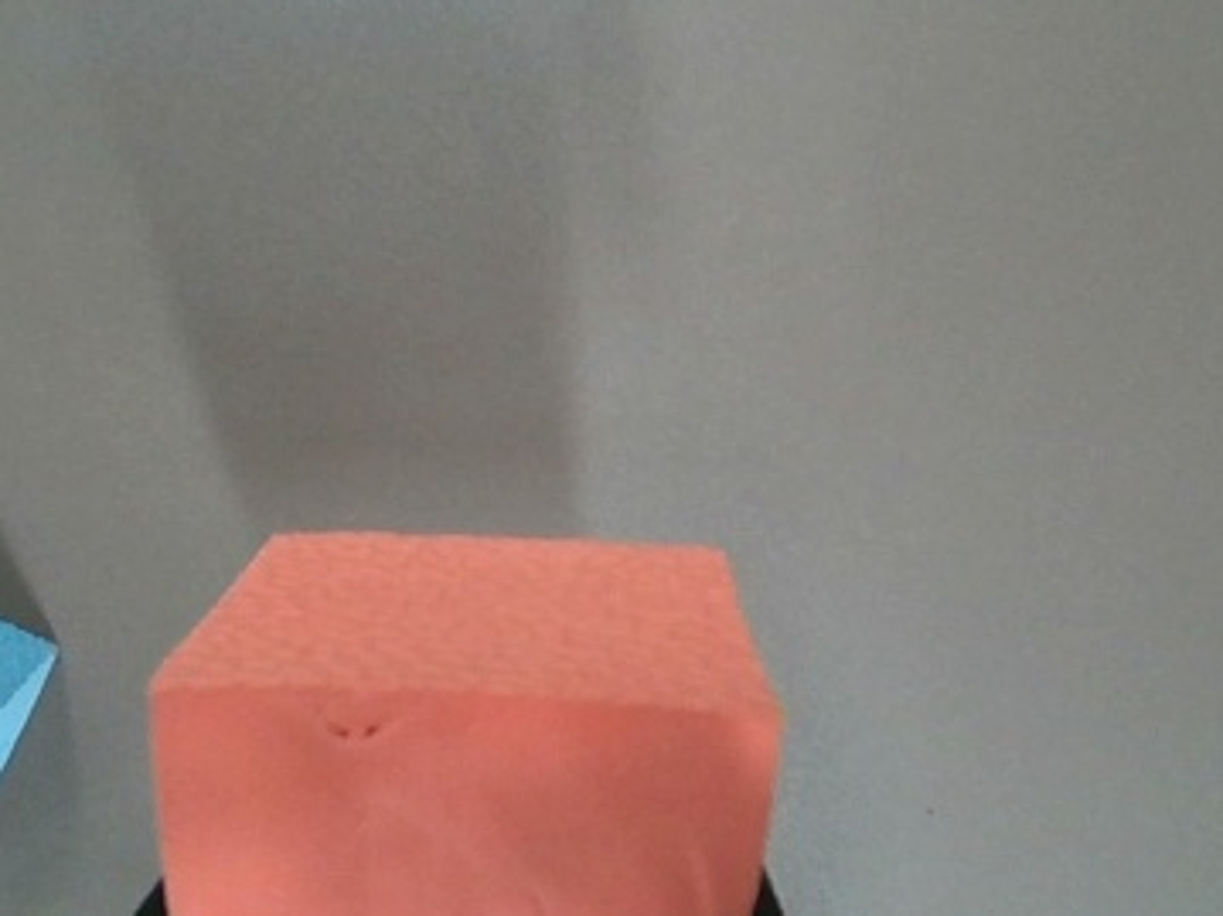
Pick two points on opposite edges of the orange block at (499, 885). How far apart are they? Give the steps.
True size ~ 5.6 cm
Edge pixels: (168, 885), (754, 885)
Apparent size = 754 - 168 = 586 px
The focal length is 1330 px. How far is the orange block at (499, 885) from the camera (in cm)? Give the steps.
Distance = focal length * true size / apparent size = 1330 * 5.6 / 586 = 12.7 cm
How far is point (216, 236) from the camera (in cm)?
24.9
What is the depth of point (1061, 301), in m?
0.258
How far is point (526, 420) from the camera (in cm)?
25.8
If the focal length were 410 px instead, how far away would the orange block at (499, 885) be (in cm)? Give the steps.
Distance = focal length * true size / apparent size = 410 * 5.6 / 586 = 3.9 cm
